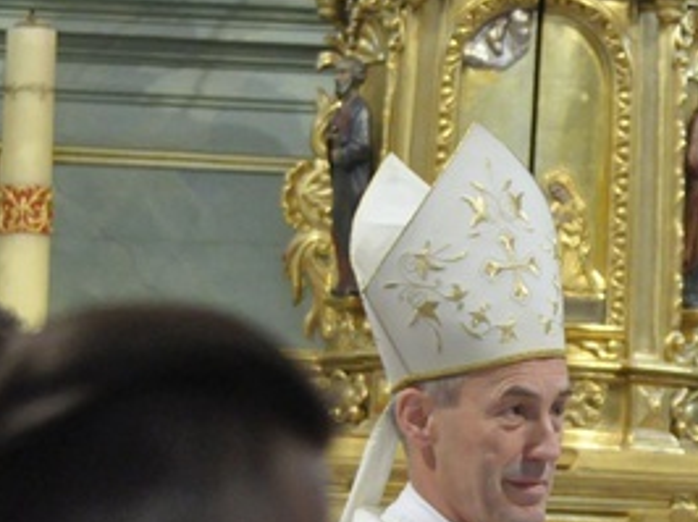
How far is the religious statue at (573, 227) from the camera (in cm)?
650.8
